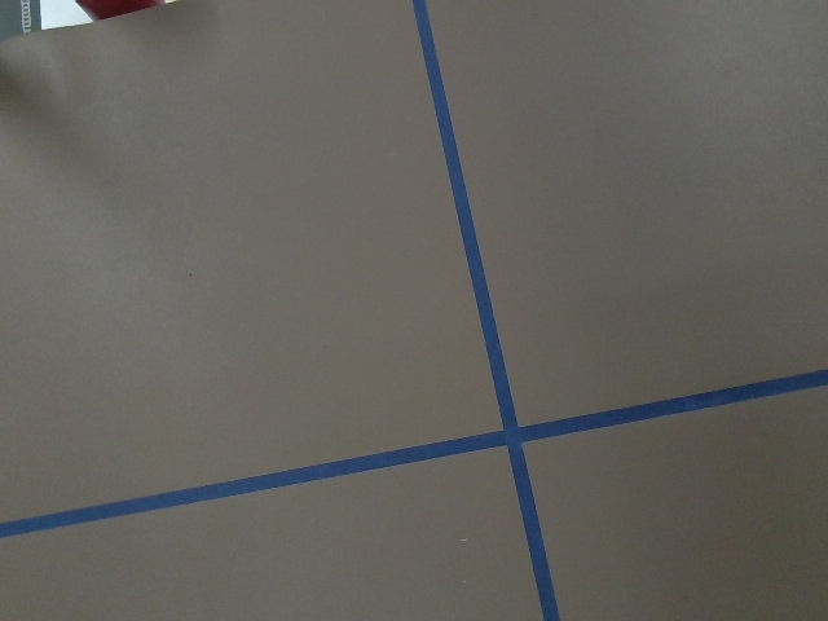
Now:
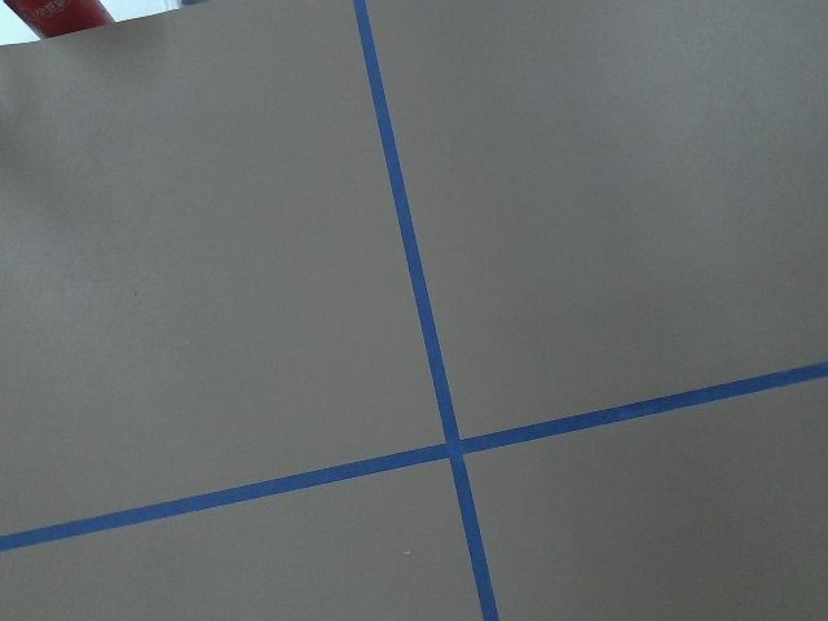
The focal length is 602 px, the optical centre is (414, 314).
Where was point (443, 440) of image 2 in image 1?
[500, 427]
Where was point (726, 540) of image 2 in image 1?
[799, 537]
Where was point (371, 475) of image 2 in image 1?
[427, 461]
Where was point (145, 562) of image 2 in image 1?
[200, 542]
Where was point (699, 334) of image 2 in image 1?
[772, 322]
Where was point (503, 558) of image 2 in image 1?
[563, 549]
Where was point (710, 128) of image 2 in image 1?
[786, 105]
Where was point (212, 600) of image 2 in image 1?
[266, 583]
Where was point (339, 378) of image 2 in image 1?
[394, 362]
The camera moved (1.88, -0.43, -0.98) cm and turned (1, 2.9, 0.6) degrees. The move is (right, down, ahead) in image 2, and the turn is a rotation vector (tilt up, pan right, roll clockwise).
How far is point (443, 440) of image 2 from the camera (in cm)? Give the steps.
Same point in image 1: (500, 427)
Lens distortion: small
Without the rotation = (500, 427) rotated by (-1, -2.9, -0.6) degrees = (471, 436)
Disparity in x = 471 - 443 = 28 px
Pixels from centre = 471 - 414 = 57 px
Depth = (focal length * move right - pixels from centre * move ahead) / disparity = (602 * 1.88 - 57 * (-0.98)) / 28 = (1131.76 - (-55.86)) / 28 = 1187.62 / 28 = 42.4 cm
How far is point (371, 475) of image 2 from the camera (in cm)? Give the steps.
Same point in image 1: (427, 461)
Lens distortion: small
Without the rotation = (427, 461) rotated by (-1, -2.9, -0.6) degrees = (398, 472)
Disparity in x = 398 - 371 = 27 px
Pixels from centre = 398 - 414 = -16 px
Depth = (focal length * move right - pixels from centre * move ahead) / disparity = (602 * 1.88 - (-16) * (-0.98)) / 27 = (1131.76 - 15.68) / 27 = 1116.08 / 27 = 41.3 cm
